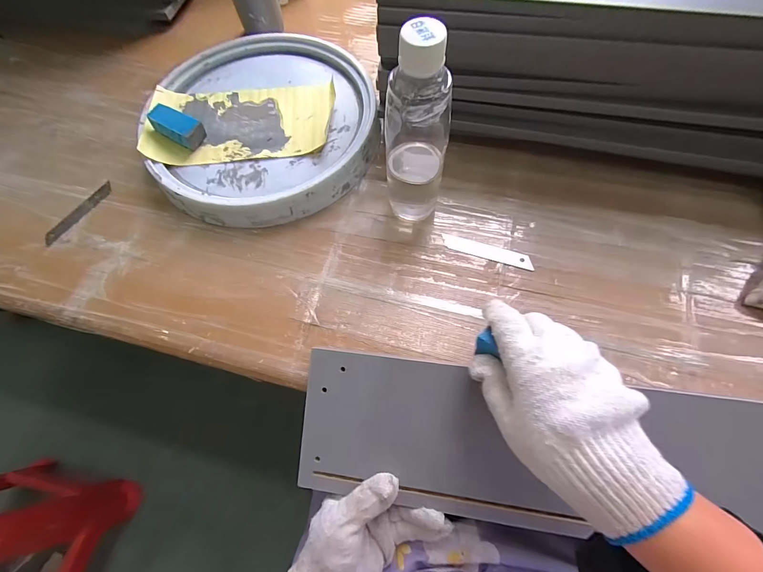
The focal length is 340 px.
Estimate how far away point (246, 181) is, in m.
0.423
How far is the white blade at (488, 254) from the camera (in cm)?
37.1
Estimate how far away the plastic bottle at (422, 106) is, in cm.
31.1
